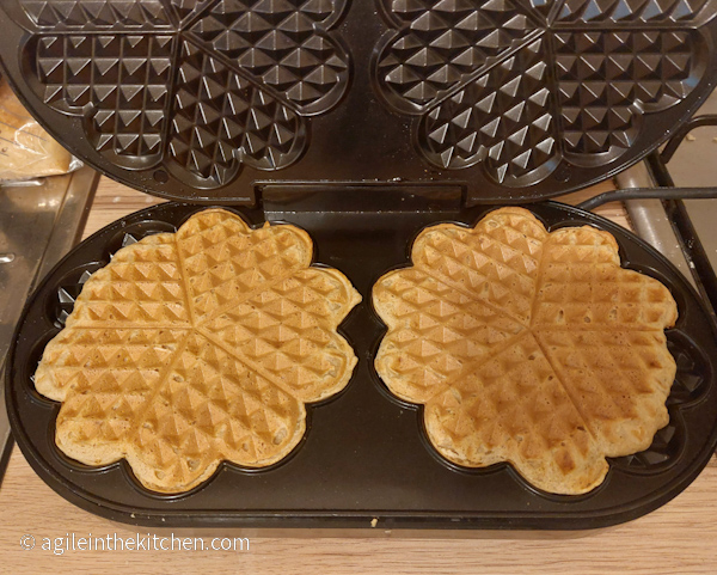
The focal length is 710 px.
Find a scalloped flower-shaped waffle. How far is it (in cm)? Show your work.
Pixel: (200, 350)
Opposite edges: (56, 424), (343, 276)
Apparent span = √((343 − 56)² + (424 − 276)²) = 323 px
Physical span ≈ 15.8 cm
Depth = focal length × physical span ÷ apparent span = 710 × 15.8 ÷ 323 = 34.7 cm
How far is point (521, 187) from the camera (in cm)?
37.2
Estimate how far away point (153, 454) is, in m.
0.318
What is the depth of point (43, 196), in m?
0.441
